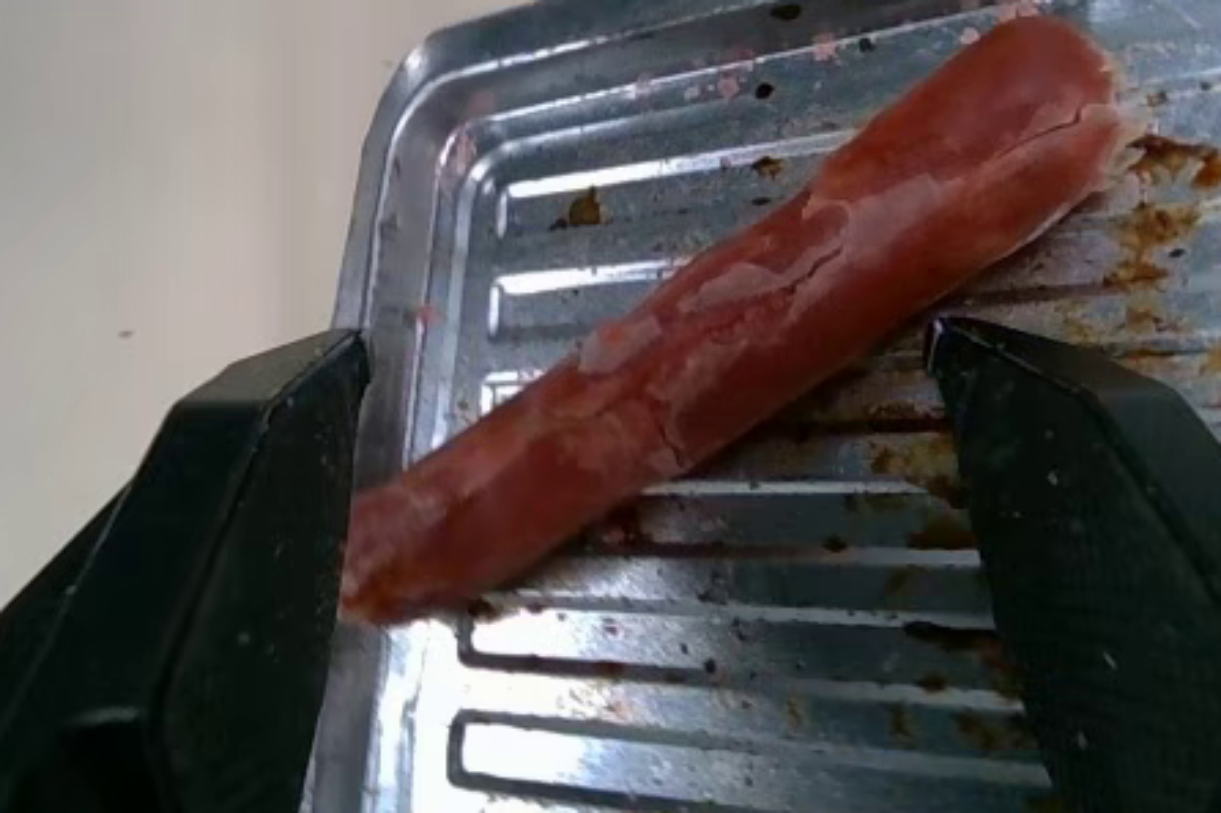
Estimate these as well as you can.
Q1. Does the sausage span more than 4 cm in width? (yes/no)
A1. no

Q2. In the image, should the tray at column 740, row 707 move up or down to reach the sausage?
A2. up

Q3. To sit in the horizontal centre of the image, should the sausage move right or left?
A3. left

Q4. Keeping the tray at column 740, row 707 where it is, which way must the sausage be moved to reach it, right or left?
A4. left

